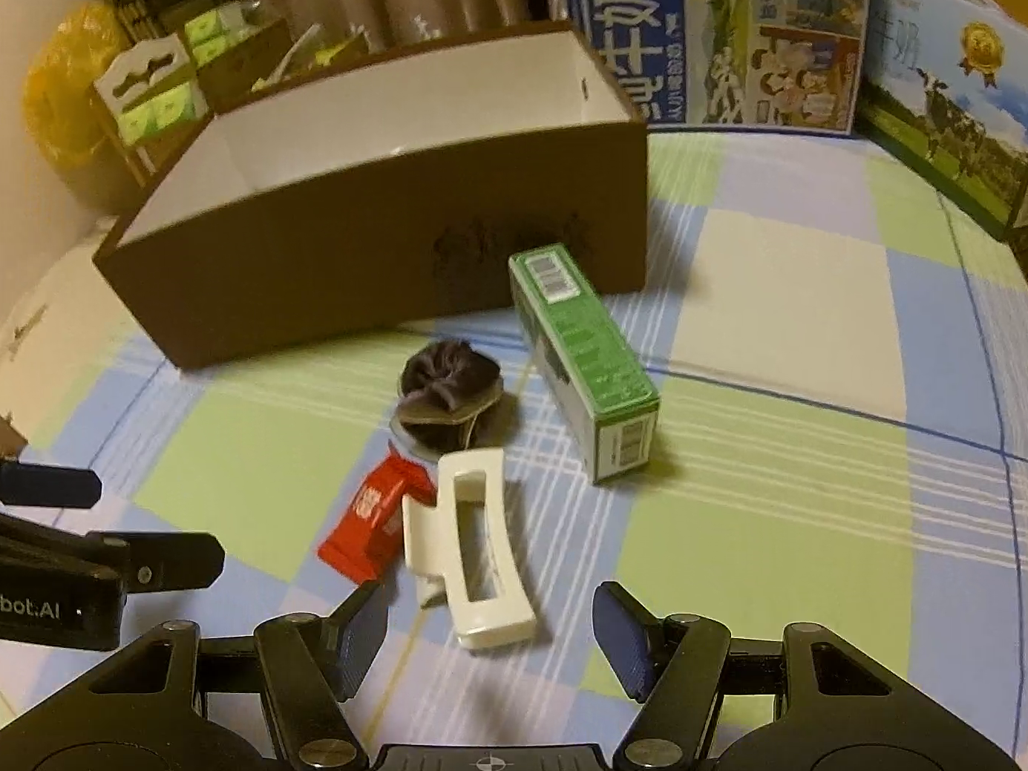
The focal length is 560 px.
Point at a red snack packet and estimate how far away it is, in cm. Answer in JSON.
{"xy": [365, 541], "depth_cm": 24.0}
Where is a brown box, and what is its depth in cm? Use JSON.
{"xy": [373, 192], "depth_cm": 26.1}
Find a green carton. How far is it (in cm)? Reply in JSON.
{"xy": [609, 400], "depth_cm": 22.3}
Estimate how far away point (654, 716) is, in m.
0.066
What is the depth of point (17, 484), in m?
0.172
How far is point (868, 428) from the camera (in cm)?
25.2
